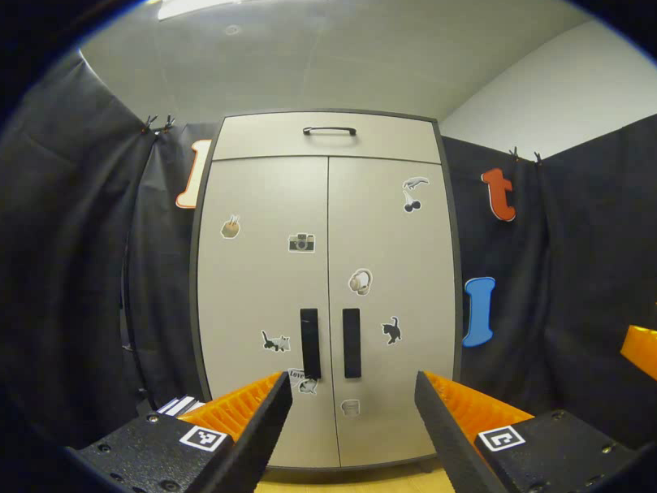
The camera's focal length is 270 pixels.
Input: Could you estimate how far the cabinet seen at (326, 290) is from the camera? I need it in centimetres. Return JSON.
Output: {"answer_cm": 45.8}
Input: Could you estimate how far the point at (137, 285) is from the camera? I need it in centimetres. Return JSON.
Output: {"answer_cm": 75.6}
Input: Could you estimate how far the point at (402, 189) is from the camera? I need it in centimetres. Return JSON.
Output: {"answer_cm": 51.3}
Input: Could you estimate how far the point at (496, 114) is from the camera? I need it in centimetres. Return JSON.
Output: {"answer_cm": 163.3}
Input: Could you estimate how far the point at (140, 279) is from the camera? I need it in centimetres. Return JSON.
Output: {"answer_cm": 76.5}
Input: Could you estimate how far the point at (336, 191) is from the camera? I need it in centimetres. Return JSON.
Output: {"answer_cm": 50.4}
